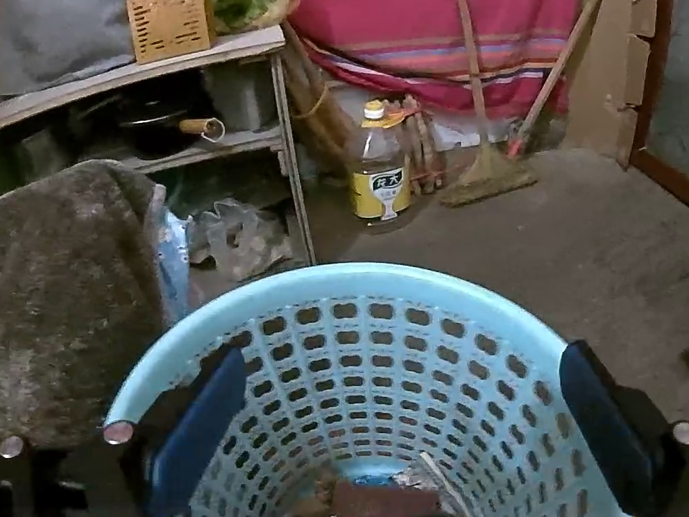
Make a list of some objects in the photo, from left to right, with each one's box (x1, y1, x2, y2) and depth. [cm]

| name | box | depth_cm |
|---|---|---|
| black cooking pot | [117, 98, 196, 160] | 70.6 |
| yellow-capped oil bottle | [346, 100, 411, 230] | 105.2 |
| brown cardboard box | [613, 107, 638, 169] | 133.7 |
| brown cardboard box | [623, 35, 650, 107] | 120.0 |

